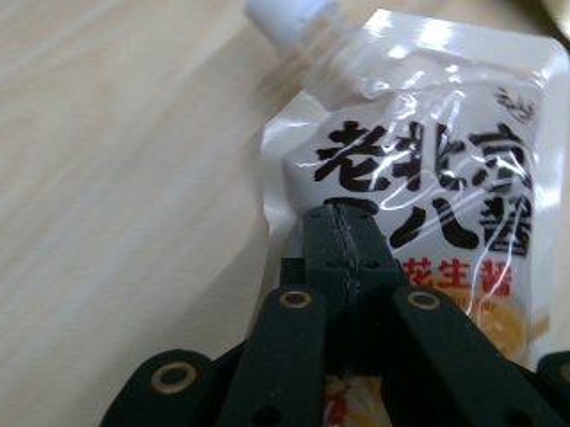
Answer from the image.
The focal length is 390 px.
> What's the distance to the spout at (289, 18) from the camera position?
I'd estimate 90 mm.
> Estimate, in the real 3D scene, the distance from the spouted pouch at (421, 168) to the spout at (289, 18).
It comes to 46 mm.
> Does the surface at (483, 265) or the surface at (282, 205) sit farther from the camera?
Farther: the surface at (282, 205)
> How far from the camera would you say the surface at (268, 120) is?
Close to 124 mm.
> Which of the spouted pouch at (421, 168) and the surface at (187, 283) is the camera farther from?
The surface at (187, 283).
